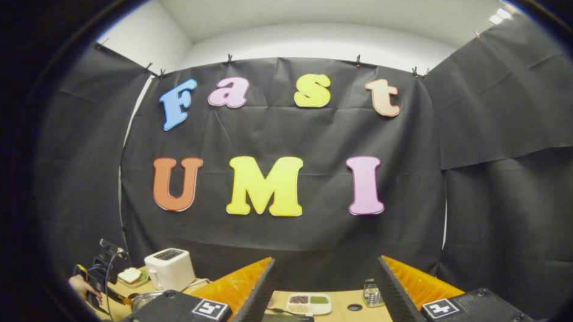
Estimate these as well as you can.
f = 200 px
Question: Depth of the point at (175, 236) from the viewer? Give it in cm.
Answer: 80.4 centimeters

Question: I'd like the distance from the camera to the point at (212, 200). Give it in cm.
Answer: 85.4 centimeters

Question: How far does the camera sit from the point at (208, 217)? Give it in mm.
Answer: 836 millimeters

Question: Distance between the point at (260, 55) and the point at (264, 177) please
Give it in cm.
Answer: 97.4 centimeters

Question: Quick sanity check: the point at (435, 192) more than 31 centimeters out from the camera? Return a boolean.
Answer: True

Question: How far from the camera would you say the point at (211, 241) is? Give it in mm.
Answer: 807 millimeters

